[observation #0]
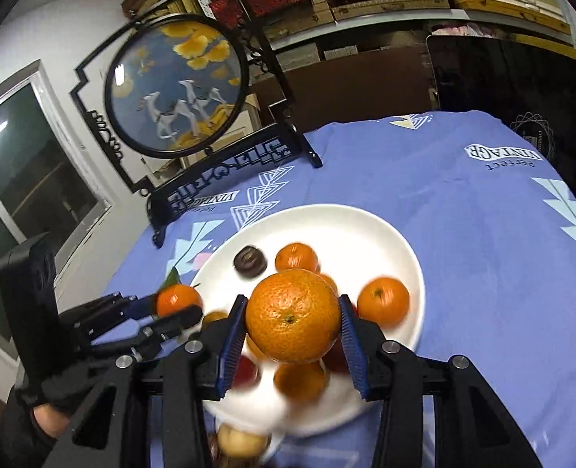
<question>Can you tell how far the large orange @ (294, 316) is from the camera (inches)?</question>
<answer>3.8 in</answer>
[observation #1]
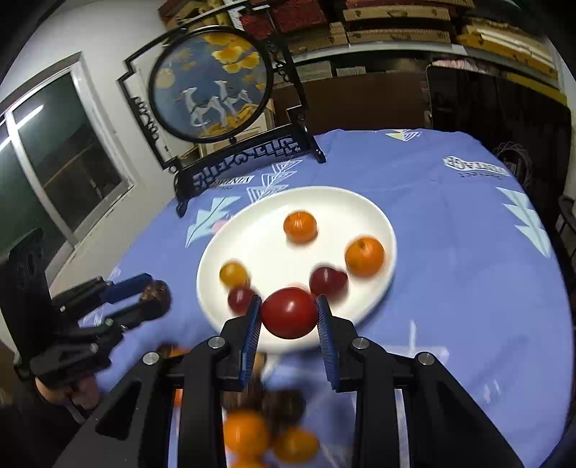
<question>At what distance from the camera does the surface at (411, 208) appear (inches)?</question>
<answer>11.7 in</answer>
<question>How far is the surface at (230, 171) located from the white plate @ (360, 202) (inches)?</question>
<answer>15.3 in</answer>
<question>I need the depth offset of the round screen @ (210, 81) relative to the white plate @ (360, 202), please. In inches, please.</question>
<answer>3.5 in</answer>
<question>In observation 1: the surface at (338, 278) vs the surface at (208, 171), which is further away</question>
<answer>the surface at (208, 171)</answer>
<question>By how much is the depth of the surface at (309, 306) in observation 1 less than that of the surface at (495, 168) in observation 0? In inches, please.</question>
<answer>5.7 in</answer>
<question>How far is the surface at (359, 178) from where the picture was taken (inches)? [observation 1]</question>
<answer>15.7 in</answer>
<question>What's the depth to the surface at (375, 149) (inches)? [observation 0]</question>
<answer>16.6 in</answer>
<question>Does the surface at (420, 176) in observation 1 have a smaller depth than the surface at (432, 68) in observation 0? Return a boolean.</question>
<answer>true</answer>
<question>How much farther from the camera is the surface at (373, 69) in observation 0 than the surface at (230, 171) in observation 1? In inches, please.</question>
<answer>11.3 in</answer>
